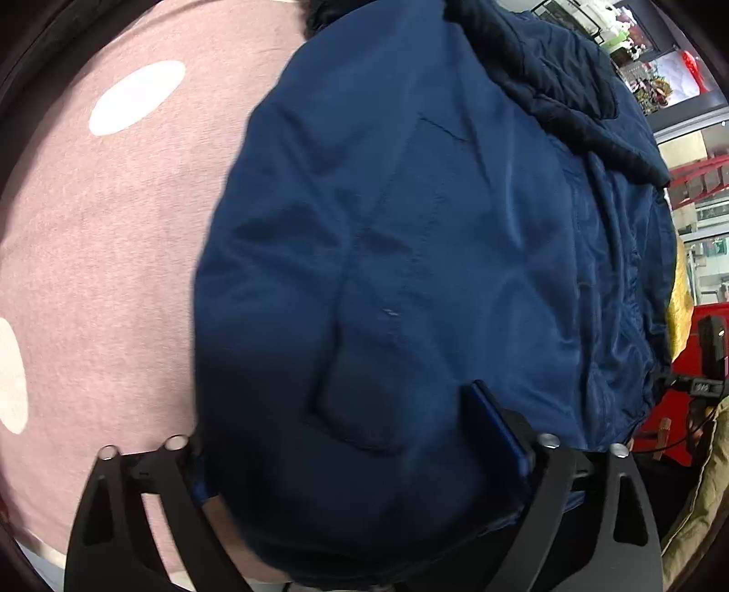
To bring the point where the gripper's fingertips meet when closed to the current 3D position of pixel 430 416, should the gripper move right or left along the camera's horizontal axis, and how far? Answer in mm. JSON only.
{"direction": "right", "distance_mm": 27}

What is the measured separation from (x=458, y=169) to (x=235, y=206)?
0.11 m

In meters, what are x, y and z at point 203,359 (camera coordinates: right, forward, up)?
(-0.058, 0.090, -0.020)

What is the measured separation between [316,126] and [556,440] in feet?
0.50

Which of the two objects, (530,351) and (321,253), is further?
(530,351)

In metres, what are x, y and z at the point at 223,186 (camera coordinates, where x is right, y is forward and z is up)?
(-0.064, 0.109, 0.055)

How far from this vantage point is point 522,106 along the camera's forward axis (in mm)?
198

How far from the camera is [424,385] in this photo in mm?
107

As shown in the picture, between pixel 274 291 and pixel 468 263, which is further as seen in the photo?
pixel 468 263

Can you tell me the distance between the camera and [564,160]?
21.0 cm

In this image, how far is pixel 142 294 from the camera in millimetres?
92

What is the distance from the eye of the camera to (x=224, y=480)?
0.263 feet

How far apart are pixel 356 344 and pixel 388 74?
0.14m

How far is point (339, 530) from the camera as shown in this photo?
3.26 inches

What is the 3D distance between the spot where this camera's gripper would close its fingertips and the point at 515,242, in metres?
0.11

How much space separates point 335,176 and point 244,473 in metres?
0.12

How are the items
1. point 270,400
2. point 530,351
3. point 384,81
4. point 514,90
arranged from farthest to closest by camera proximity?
point 514,90, point 530,351, point 384,81, point 270,400

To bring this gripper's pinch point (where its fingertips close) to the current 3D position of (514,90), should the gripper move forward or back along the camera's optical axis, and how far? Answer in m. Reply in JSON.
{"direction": "forward", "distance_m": 0.056}

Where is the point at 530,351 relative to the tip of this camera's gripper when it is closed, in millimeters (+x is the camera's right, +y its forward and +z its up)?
(93, 4, 9)

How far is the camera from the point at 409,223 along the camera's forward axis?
0.12 metres

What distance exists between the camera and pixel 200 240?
0.10 m

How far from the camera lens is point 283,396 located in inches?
3.59

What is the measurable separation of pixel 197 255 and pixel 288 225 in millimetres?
45

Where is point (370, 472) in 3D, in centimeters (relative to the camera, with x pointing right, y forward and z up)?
(0.3, 9.3, -6.3)

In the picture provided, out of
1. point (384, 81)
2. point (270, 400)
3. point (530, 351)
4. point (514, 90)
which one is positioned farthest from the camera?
point (514, 90)

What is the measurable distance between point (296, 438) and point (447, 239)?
0.339 ft

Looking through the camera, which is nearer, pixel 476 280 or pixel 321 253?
pixel 321 253
